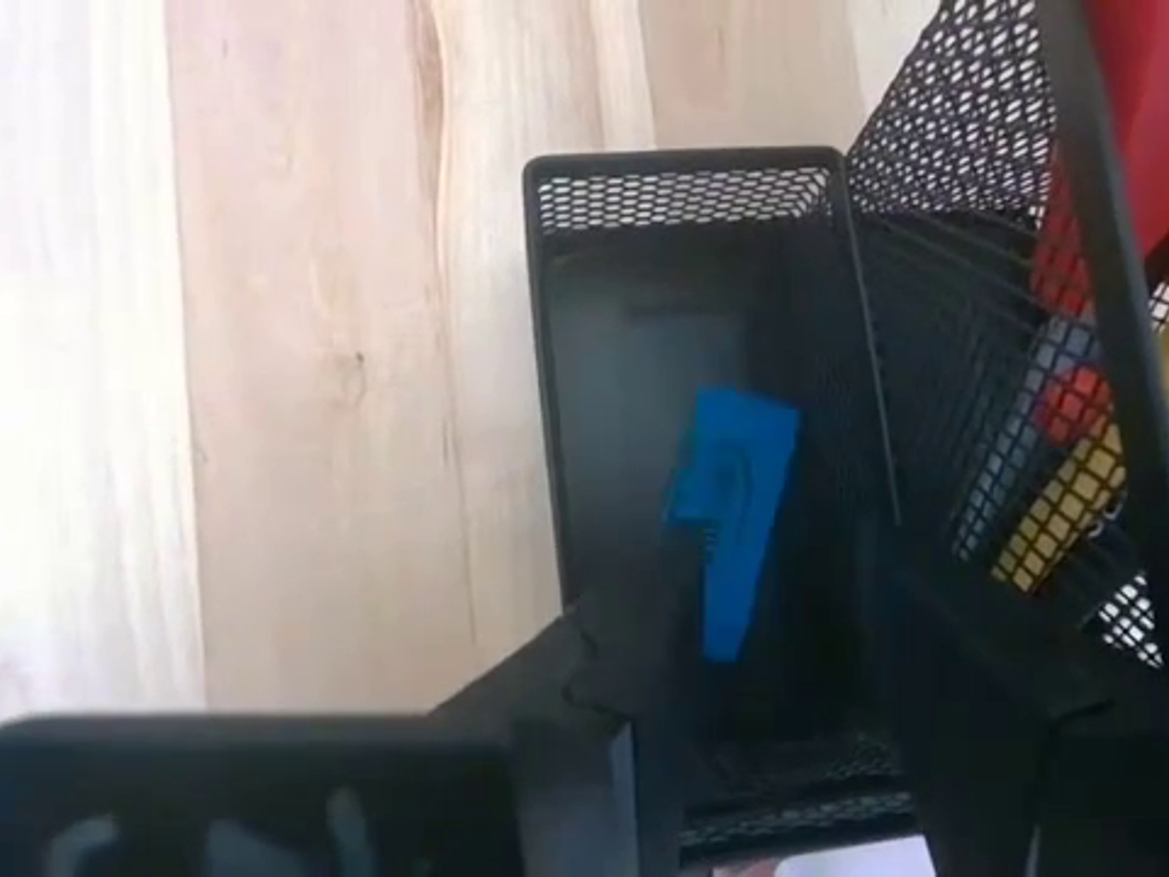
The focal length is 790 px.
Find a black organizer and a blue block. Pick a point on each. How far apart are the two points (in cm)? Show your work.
Black organizer: pixel (675, 198), depth ≈ 14.0 cm
Blue block: pixel (734, 510), depth ≈ 15.0 cm
Offset across the image ≈ 5.7 cm
Depth offset = 15.0 − 14.0 = 1.0 cm
Straight-line distance = √(offset across the image² + depth offset²) = √(5.7² + 1.0²) = 5.8 cm
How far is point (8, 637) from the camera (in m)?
0.133
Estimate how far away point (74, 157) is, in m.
0.145
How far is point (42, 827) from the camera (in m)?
0.035
